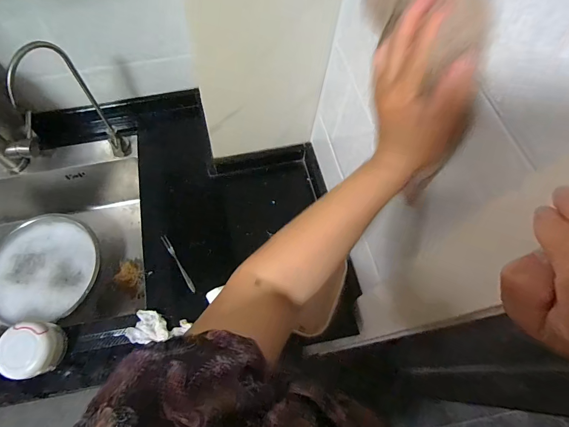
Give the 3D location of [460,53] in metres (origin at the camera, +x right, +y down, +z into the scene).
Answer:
(0.125, -0.115, 0.252)

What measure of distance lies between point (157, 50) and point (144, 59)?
3.5 cm

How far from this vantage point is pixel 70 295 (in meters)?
0.706

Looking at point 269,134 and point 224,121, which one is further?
point 269,134

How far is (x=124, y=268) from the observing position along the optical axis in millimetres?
761

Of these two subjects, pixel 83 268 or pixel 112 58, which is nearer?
pixel 112 58

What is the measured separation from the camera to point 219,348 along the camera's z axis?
9.41 inches

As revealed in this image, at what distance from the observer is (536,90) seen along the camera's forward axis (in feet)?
0.741

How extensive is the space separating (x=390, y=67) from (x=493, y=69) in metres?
0.072

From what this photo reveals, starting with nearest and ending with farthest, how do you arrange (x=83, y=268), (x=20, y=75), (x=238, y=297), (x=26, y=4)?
1. (x=238, y=297)
2. (x=26, y=4)
3. (x=20, y=75)
4. (x=83, y=268)

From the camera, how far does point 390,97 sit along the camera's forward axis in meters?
0.291

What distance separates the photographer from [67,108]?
738 millimetres

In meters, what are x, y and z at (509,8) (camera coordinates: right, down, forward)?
(0.145, -0.134, 0.233)

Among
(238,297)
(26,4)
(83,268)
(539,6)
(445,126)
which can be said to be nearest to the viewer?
(539,6)

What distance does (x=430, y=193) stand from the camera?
1.145ft

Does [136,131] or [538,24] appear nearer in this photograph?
[538,24]

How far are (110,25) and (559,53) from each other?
0.712 meters

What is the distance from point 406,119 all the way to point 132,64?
24.74 inches

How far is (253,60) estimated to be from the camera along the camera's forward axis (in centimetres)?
54.6

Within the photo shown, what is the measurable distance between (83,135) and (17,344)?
494 mm

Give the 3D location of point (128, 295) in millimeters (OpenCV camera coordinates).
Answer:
(-382, 200, 764)

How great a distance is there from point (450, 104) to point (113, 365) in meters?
0.756

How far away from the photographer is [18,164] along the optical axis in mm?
674
